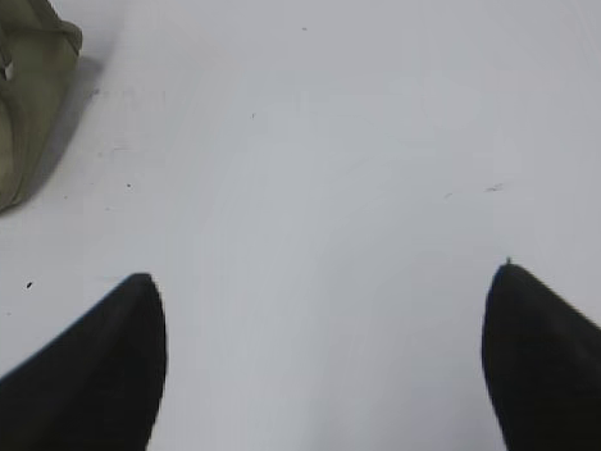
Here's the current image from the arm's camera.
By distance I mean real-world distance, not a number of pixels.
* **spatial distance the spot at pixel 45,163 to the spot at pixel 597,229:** 34 cm.
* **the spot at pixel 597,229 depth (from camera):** 37 cm.
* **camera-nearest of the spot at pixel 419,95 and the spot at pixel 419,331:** The spot at pixel 419,331.
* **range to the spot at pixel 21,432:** 7 cm.
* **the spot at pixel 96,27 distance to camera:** 47 cm.
